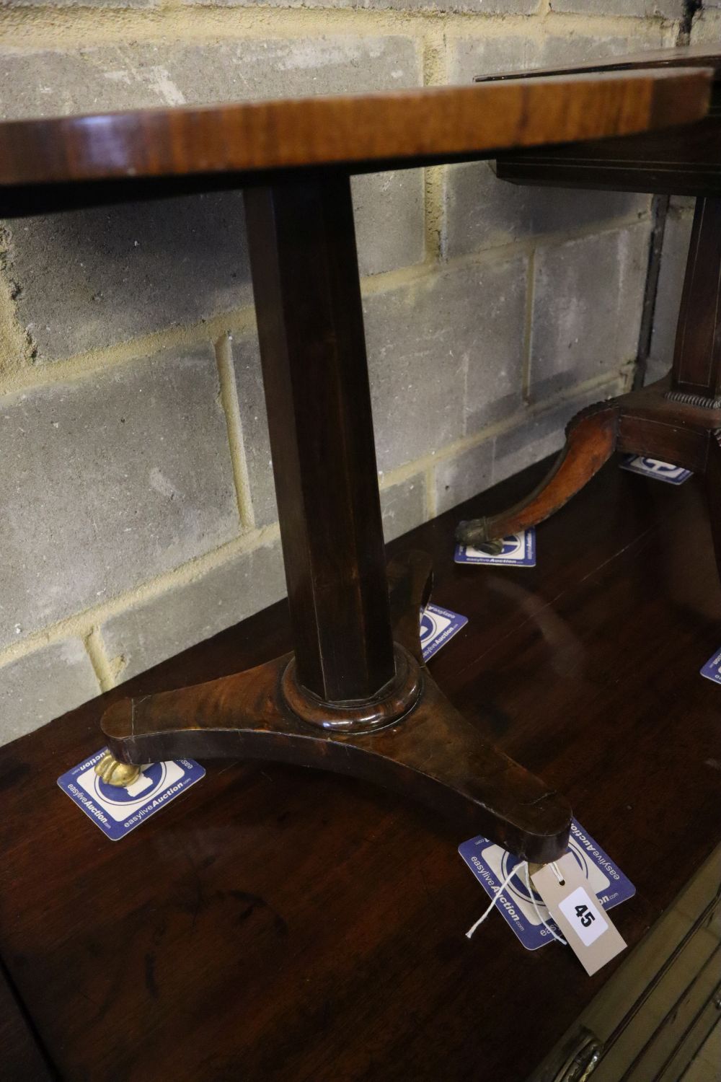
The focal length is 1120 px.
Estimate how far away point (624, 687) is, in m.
0.988
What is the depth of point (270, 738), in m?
0.873
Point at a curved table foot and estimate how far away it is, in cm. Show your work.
Pixel: (374, 757)
Edge pixels: (114, 705), (565, 802)
Apparent size = √((565 - 114)² + (802 - 705)²) = 461 px
True size ≈ 35.4 cm
Depth = focal length · true size / apparent size = 1120 · 35.4 / 461 = 86.0 cm
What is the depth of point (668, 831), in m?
0.844
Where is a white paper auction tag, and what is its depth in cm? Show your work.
Pixel: (578, 913)
Edge pixels: (549, 865), (606, 961)
Apparent size = √((606 - 549)² + (961 - 865)²) = 112 px
True size ≈ 7.7 cm
Depth = focal length · true size / apparent size = 1120 · 7.7 / 112 = 77.0 cm
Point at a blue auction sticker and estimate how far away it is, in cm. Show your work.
Pixel: (517, 886)
Edge pixels: (480, 882), (629, 882)
Apparent size = 629 - 480 = 149 px
True size ≈ 10.8 cm
Depth = focal length · true size / apparent size = 1120 · 10.8 / 149 = 81.2 cm
